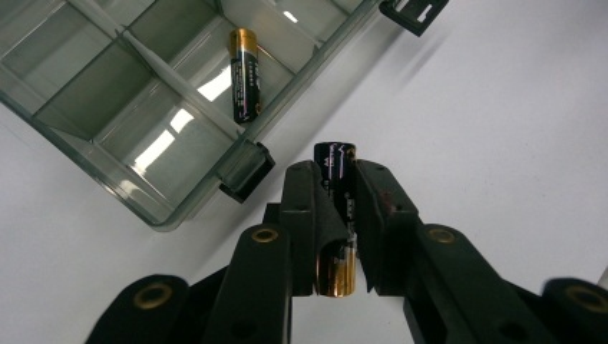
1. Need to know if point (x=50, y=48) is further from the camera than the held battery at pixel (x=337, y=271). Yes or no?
Yes
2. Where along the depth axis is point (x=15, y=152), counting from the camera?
~15.0 cm
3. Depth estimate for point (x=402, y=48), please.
~18.0 cm
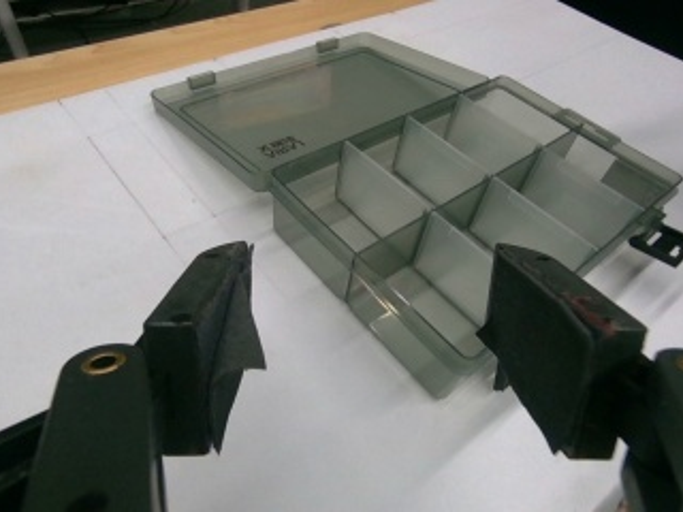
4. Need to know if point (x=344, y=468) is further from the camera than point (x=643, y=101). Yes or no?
No
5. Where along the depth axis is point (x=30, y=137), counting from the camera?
~28.0 cm
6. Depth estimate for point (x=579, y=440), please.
~7.4 cm
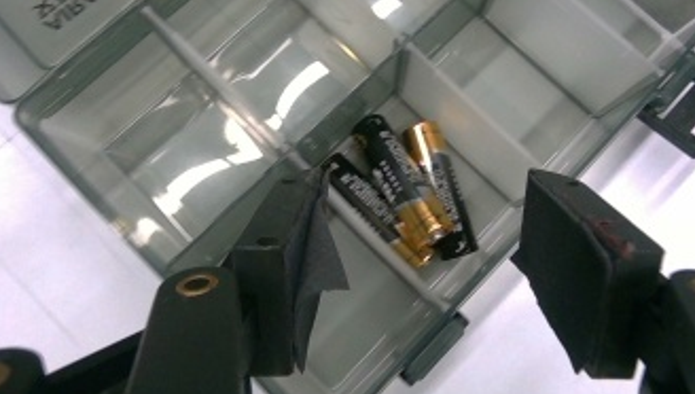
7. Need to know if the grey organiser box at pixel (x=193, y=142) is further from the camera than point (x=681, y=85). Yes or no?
Yes
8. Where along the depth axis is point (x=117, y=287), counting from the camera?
~17.0 cm
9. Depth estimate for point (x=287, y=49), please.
~18.1 cm
